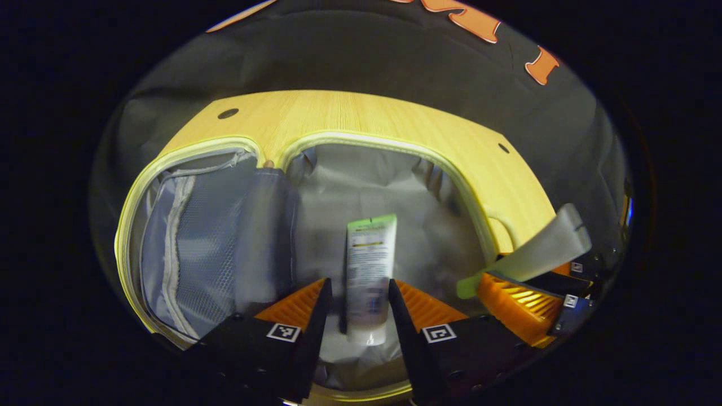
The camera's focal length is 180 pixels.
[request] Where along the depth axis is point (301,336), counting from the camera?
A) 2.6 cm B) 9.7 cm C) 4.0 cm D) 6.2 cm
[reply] D)
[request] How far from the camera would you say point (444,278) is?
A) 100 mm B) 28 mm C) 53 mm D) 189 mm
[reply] D)
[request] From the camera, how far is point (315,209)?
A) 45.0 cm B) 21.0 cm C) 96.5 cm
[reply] B)
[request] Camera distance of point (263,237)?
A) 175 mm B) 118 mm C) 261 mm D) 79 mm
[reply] B)
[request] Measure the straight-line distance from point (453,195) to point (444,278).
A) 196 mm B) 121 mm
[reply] B)
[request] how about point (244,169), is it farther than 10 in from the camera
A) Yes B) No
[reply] B)
